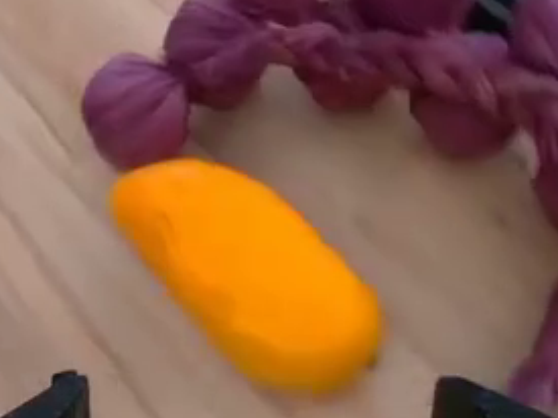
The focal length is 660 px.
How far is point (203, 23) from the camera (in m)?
0.276
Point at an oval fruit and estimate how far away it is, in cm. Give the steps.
Position in the image: (246, 274)
Edge pixels: (151, 165), (353, 382)
Span in pixels = √((353 - 151)² + (382 - 165)²) = 296 px
Physical span ≈ 10.9 cm
Distance = focal length × physical span / span in pixels = 660 × 10.9 / 296 = 24.3 cm
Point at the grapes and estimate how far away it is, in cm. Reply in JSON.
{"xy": [481, 102], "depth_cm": 23.7}
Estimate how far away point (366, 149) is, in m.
0.295
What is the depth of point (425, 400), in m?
0.248
